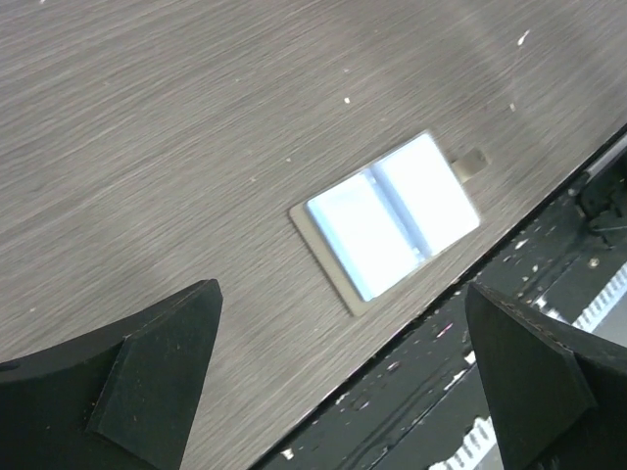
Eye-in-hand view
- Which one is farther, camera-wise: point (85,391) or point (311,349)?
A) point (85,391) B) point (311,349)
- B
- What's the camera's distance to point (450,100)?
A) 86 centimeters B) 41 centimeters
- B
- What's the length of the vector from point (311,349) to point (85,391)?
A) 27 centimeters B) 151 centimeters C) 48 centimeters D) 85 centimeters
- A
- Distance of point (575,400) from the lens?
A) 4 centimeters B) 7 centimeters
- B
- Distance of point (621,290) from the lens?
A) 22 centimeters B) 42 centimeters C) 11 centimeters
- B
